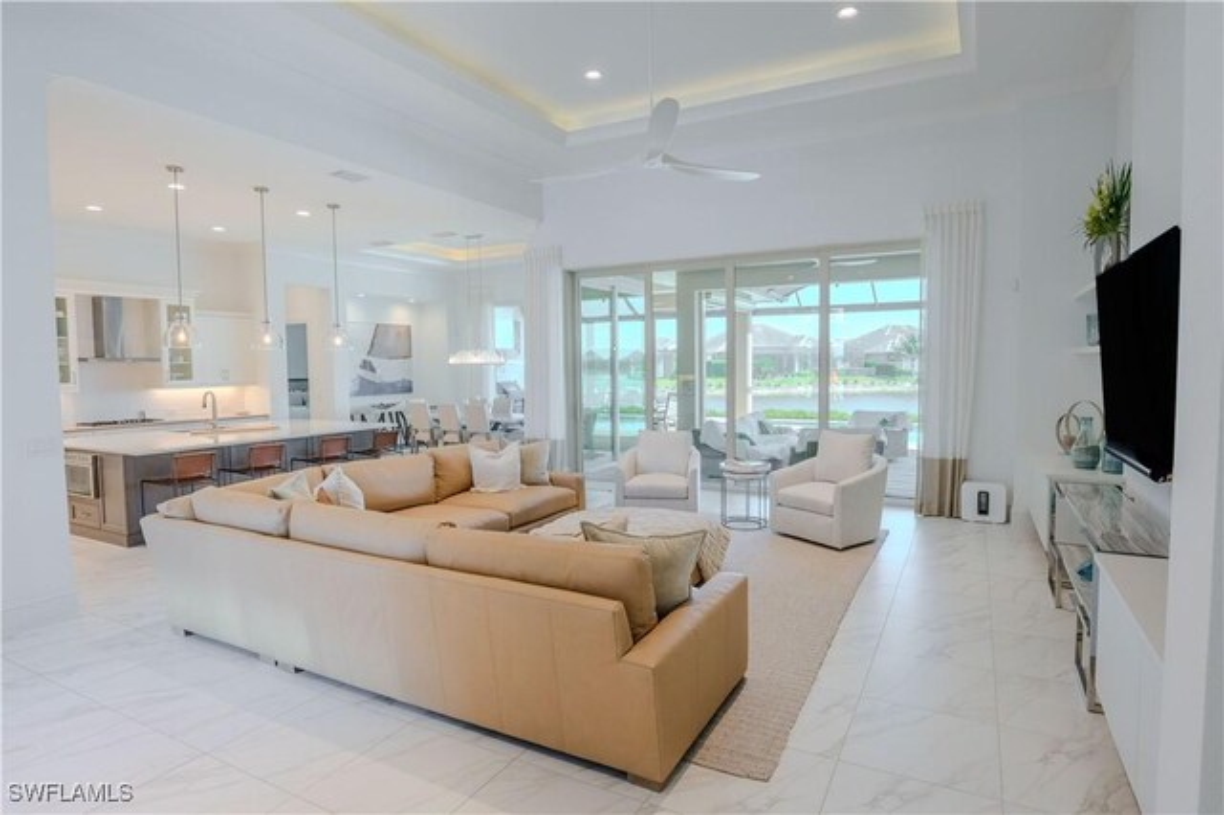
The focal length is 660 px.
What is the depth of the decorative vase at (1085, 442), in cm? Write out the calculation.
Opposite edges: (1085, 415), (1085, 469)
Actual size ~ 38.5 cm
Size in the image = 469 - 415 = 54 px
Distance = focal length * actual size / size in the image = 660 * 38.5 / 54 = 470.6 cm
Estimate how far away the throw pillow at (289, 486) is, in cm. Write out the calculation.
Opposite edges: (270, 491), (313, 491)
Actual size ~ 26.3 cm
Size in the image = 313 - 270 = 43 px
Distance = focal length * actual size / size in the image = 660 * 26.3 / 43 = 403.7 cm
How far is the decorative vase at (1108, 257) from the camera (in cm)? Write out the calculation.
Opposite edges: (1092, 261), (1128, 239)
Actual size ~ 29.8 cm
Size in the image = sqrt((1128 - 1092)**2 + (261 - 239)**2) = 42 px
Distance = focal length * actual size / size in the image = 660 * 29.8 / 42 = 468.3 cm
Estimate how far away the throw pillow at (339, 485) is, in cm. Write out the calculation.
Opposite edges: (313, 492), (363, 492)
Actual size ~ 32.3 cm
Size in the image = 363 - 313 = 50 px
Distance = focal length * actual size / size in the image = 660 * 32.3 / 50 = 426.4 cm
